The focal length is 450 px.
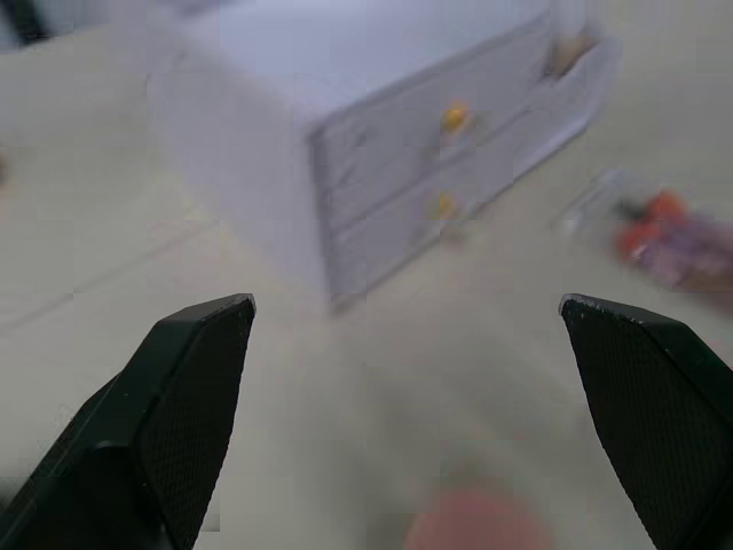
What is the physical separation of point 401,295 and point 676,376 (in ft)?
0.646

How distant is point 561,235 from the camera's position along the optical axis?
0.287 meters

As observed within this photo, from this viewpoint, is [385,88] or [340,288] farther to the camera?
[340,288]

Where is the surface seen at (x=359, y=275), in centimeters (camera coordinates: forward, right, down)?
(23.8, -0.3, 0.2)

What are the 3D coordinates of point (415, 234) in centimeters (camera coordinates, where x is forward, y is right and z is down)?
(25.4, 2.8, -2.1)

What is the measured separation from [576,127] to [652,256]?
0.413ft

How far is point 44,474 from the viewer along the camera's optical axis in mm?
53

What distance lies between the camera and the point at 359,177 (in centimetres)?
19.2

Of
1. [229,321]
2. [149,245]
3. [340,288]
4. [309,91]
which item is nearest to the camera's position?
[229,321]

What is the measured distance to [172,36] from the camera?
205mm

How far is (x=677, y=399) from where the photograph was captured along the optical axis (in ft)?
0.211

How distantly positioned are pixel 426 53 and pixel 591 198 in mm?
178

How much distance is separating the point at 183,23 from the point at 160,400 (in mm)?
219

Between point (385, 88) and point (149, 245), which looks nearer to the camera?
point (385, 88)

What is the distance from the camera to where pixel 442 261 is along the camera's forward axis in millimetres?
276

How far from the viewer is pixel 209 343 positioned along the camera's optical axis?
7.5 cm

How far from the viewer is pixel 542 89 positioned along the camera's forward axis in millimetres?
278

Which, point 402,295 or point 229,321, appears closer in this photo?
point 229,321

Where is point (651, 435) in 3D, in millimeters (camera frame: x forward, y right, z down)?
(70, 45, 26)

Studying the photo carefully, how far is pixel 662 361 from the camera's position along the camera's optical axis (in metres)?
0.067

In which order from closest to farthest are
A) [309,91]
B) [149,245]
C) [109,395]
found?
[109,395] → [309,91] → [149,245]

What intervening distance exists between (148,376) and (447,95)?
0.181 meters

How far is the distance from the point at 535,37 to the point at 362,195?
0.125 metres
